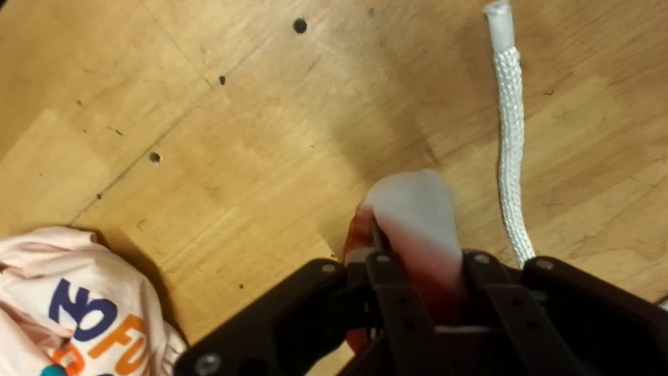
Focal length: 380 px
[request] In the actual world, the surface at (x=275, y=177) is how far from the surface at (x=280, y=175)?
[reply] 0.5 centimeters
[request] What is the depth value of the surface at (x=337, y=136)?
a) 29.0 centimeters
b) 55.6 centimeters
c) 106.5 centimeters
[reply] a) 29.0 centimeters
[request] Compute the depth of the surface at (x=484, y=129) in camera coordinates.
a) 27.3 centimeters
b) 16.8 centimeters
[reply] a) 27.3 centimeters
